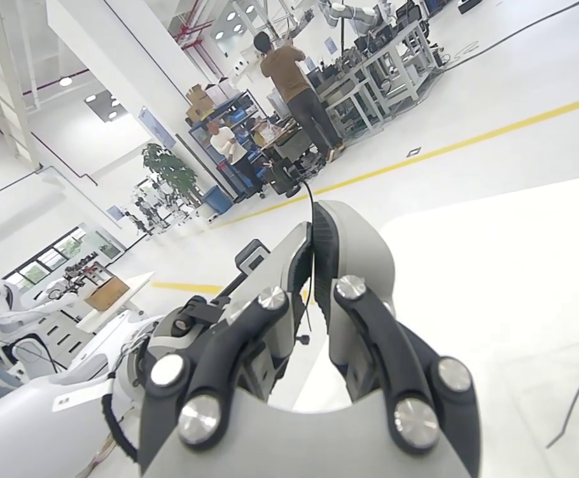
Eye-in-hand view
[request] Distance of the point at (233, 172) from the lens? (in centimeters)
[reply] 522.6 centimeters.
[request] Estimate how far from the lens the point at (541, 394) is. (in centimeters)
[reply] 25.7 centimeters.
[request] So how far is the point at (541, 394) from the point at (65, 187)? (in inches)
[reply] 299.9 inches.
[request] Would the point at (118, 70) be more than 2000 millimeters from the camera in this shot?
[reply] Yes.
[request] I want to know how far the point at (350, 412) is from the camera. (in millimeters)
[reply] 62 millimeters.
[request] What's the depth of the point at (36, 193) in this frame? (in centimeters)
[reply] 592.8 centimeters.
